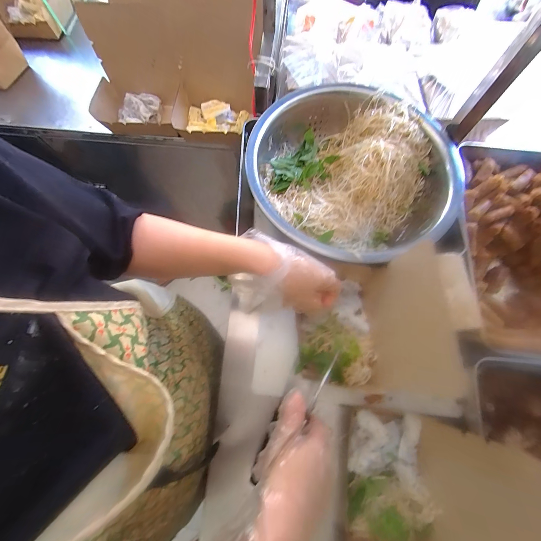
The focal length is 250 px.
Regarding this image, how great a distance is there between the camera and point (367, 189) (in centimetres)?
47.7

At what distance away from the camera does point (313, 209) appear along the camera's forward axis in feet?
1.559

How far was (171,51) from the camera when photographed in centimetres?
58.2

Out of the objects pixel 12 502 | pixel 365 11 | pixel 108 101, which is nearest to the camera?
pixel 12 502

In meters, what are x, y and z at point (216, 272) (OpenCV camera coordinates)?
(-0.075, 0.003, 0.351)

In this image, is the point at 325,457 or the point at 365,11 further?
the point at 365,11

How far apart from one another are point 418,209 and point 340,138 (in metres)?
0.222

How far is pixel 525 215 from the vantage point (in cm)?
47.7

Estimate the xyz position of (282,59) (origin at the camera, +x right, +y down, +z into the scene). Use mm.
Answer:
(29, -527, 636)

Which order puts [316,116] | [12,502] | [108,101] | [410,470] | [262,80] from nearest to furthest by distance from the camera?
1. [12,502]
2. [410,470]
3. [262,80]
4. [316,116]
5. [108,101]

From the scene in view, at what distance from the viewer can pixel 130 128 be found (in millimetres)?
592

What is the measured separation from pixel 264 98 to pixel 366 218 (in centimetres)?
31.3

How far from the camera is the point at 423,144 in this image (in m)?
0.480

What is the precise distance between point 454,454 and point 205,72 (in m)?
0.923

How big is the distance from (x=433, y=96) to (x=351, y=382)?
2.122 feet

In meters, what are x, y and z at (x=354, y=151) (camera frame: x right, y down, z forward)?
(0.163, -0.231, 0.495)

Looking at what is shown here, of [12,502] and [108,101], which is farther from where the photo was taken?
[108,101]

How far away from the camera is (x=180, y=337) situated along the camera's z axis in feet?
1.248

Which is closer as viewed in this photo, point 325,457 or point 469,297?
point 325,457

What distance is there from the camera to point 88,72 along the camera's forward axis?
1.033m

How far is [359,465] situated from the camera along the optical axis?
0.389 meters

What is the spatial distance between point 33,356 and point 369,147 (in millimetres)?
544

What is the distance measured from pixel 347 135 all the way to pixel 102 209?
48.3cm
